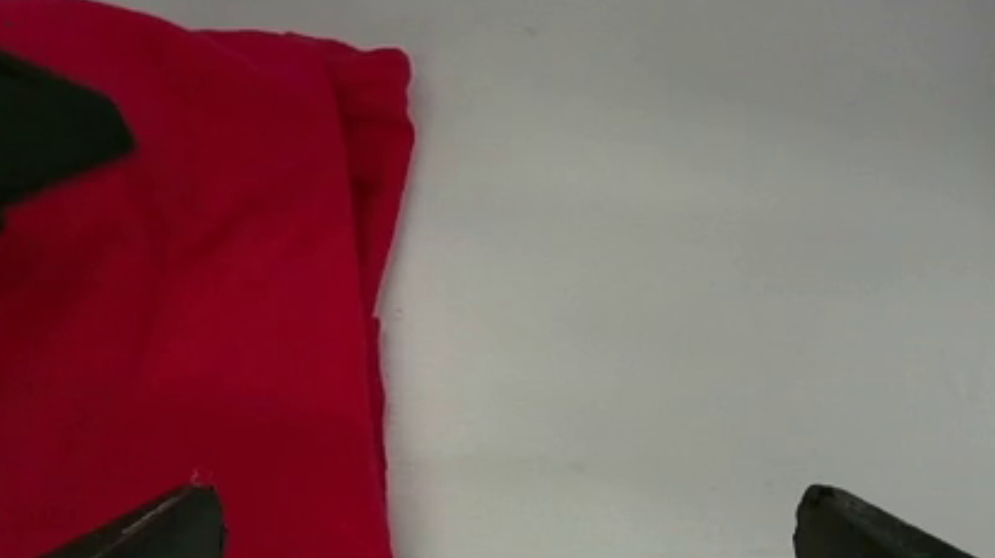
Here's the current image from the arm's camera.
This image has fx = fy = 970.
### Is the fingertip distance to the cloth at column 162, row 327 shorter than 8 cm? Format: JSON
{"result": false}

